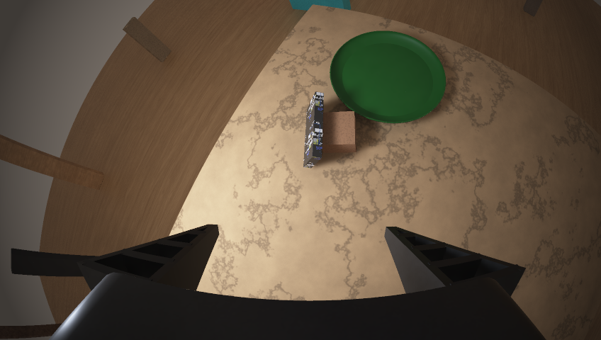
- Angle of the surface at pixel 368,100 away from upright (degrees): 90
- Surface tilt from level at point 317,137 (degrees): 27
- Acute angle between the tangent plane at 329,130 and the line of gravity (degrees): 90
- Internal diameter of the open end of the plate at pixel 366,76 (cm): 26.3
